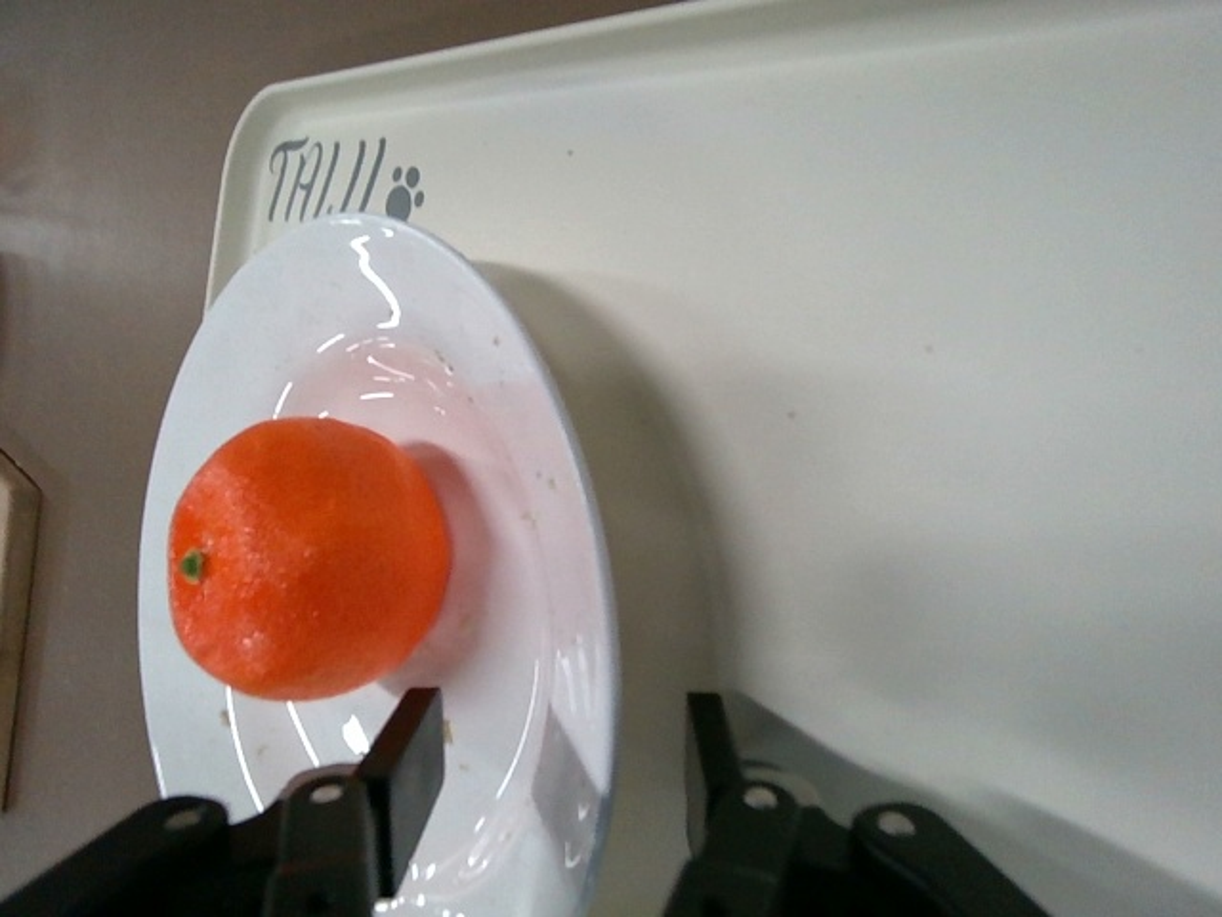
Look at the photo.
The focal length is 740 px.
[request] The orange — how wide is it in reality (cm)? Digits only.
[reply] 6.6
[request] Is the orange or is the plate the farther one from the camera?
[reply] plate
